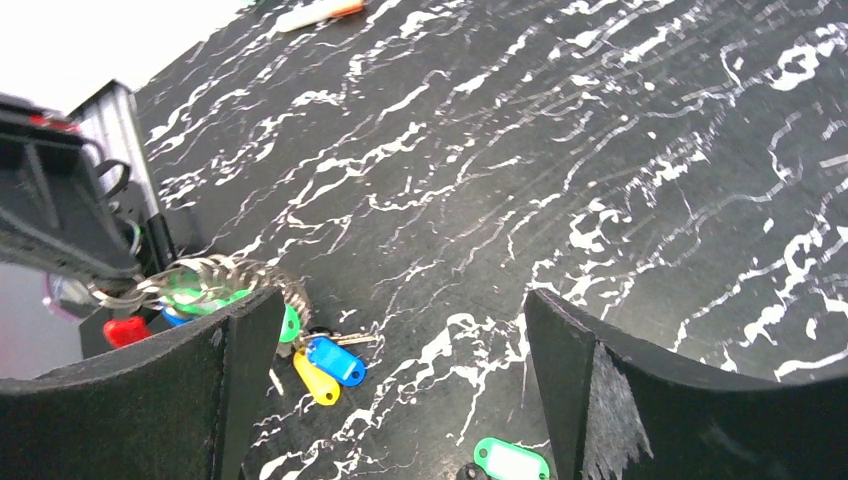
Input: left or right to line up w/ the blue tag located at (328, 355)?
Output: I'm going with left.
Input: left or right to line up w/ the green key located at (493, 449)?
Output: I'm going with right.
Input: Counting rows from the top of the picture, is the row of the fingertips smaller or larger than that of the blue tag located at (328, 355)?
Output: The row number is smaller for the fingertips.
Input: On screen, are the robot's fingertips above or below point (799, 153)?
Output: The robot's fingertips appear below point (799, 153) in the picture.
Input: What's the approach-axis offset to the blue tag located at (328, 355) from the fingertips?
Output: I'd say 62 millimeters.
